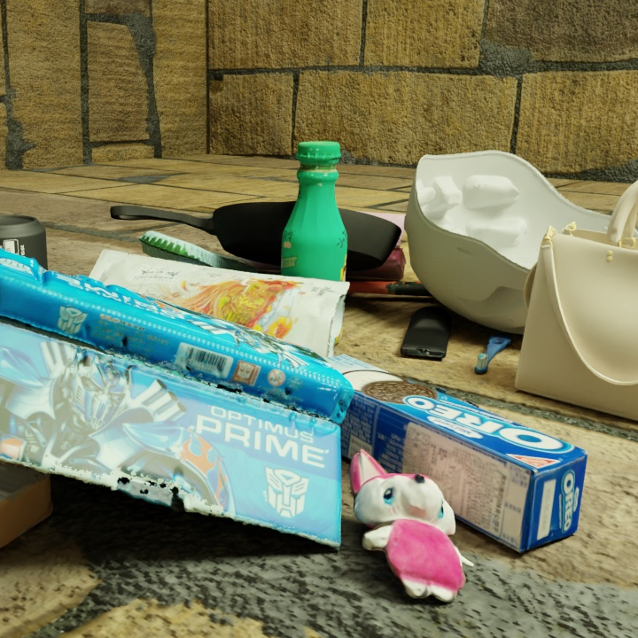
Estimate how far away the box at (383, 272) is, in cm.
115.3
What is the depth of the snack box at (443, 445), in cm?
56.5
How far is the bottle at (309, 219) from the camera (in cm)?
84.5
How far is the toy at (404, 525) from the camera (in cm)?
46.5
